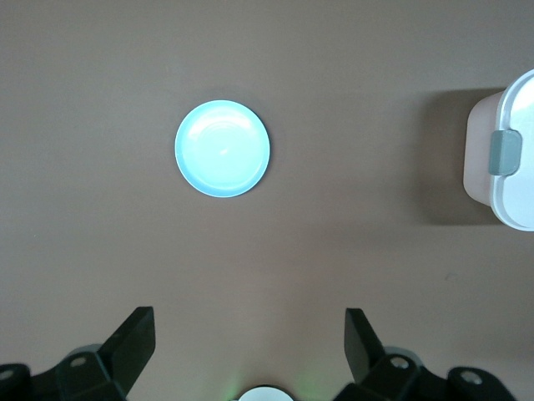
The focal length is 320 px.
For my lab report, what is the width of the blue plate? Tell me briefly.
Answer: About 18.3 centimetres.
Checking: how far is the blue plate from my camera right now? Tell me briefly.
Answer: About 63.5 centimetres.
